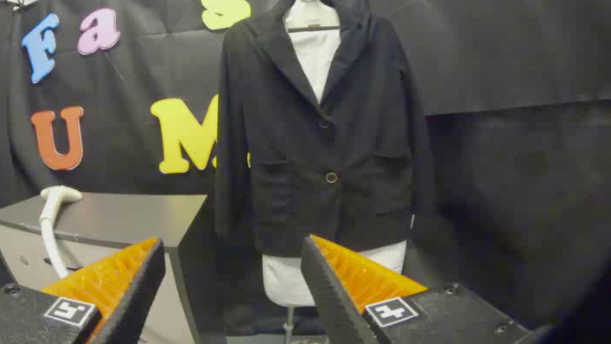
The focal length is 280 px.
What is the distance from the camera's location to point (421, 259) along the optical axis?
35.42 inches

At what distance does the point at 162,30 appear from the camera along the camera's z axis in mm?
789

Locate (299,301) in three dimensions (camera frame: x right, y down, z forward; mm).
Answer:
(6, 369, 623)

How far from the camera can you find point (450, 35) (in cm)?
59.0

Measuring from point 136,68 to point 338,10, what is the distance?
2.449 ft

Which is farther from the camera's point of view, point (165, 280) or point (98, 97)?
point (98, 97)

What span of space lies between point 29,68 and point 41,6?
375 mm

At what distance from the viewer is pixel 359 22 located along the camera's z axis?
0.53m

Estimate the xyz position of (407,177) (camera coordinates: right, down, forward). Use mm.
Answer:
(221, 20, 572)

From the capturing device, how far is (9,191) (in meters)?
0.70

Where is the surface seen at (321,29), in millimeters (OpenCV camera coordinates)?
(52, -350, 537)

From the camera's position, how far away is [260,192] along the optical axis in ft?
1.90

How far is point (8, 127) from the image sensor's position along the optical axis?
0.67m

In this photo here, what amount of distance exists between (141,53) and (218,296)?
39.08 inches

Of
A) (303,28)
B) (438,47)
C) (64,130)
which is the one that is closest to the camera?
(303,28)

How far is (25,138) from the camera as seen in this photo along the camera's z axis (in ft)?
2.38

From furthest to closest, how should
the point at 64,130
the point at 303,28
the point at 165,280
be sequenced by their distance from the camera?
the point at 64,130 > the point at 303,28 > the point at 165,280

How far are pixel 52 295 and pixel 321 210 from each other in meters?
0.52

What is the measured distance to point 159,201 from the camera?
1.988ft

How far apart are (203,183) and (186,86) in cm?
40.8

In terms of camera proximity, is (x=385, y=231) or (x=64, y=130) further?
(x=64, y=130)

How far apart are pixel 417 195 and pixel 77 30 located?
1363mm

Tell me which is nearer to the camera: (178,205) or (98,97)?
(178,205)
